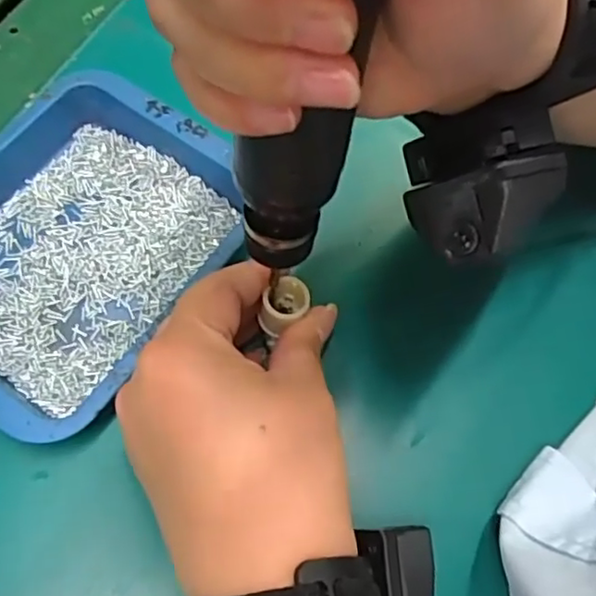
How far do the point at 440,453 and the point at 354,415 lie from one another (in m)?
0.04

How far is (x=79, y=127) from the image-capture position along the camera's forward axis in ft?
1.04

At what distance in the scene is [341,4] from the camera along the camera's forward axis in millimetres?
129

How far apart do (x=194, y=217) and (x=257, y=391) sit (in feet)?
0.39

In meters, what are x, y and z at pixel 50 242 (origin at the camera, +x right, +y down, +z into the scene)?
(-0.113, -0.025, 0.287)

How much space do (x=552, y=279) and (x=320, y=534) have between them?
19.5 cm

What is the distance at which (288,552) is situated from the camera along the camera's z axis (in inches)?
6.98

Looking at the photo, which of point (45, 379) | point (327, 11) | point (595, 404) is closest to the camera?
point (327, 11)

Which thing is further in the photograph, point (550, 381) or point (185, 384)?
point (550, 381)

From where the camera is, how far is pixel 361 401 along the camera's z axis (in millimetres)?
289

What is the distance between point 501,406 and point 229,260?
5.36 inches

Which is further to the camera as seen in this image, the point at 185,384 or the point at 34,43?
the point at 34,43

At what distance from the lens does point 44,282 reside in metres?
0.28

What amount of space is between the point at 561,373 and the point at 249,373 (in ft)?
0.54

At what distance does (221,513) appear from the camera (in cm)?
18.1

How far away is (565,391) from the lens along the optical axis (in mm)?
292

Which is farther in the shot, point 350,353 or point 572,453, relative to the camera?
point 350,353

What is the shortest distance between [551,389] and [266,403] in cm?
15.4

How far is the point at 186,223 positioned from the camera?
0.957ft

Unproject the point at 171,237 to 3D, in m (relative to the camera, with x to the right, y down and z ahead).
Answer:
(-0.057, -0.027, 0.290)

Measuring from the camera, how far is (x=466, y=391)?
292 millimetres

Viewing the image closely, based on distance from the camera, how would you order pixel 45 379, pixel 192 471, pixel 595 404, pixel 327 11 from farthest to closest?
pixel 595 404, pixel 45 379, pixel 192 471, pixel 327 11

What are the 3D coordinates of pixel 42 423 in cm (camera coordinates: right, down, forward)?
(-9.8, 4.8, 23.5)
